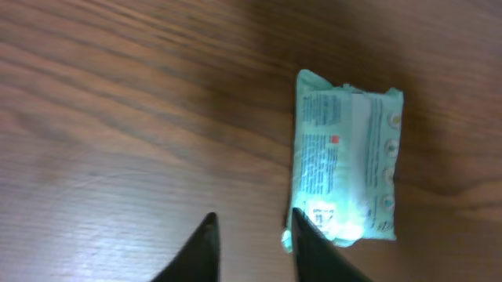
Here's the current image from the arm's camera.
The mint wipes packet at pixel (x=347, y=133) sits 12 centimeters from the gripper's fingertips.
